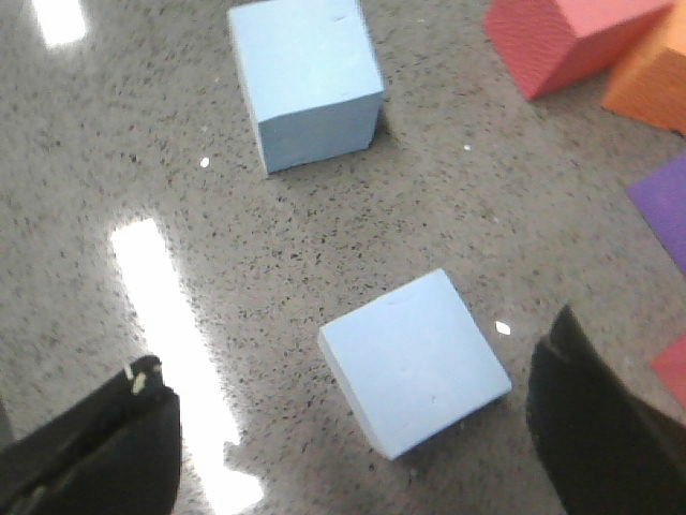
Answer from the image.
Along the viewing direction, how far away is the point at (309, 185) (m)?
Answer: 0.293
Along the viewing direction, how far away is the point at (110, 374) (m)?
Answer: 0.261
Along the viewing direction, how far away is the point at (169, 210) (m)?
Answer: 0.284
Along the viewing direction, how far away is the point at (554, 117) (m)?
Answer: 0.315
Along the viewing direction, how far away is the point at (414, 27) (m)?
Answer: 0.324
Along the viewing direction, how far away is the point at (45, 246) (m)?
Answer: 0.274
